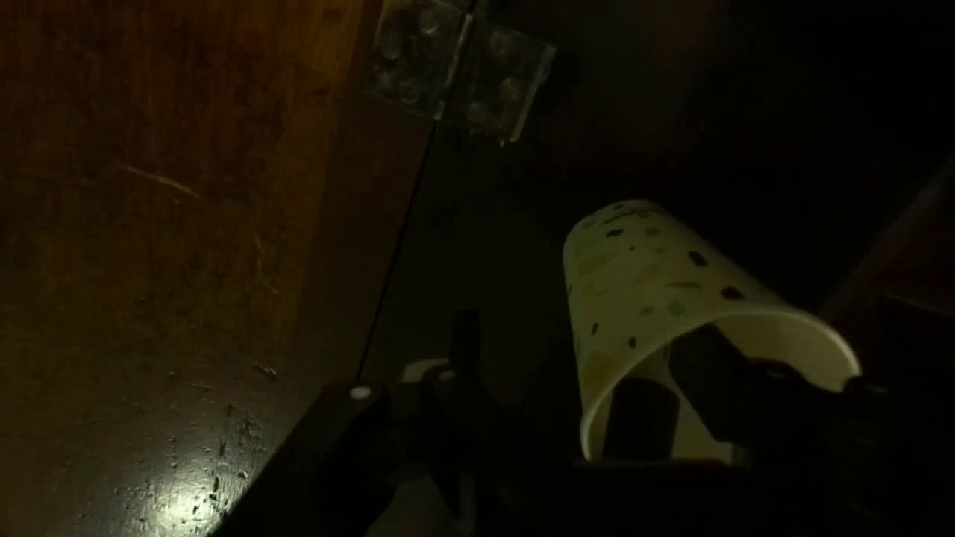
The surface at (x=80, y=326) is 0 cm above the table.
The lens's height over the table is 22 cm.
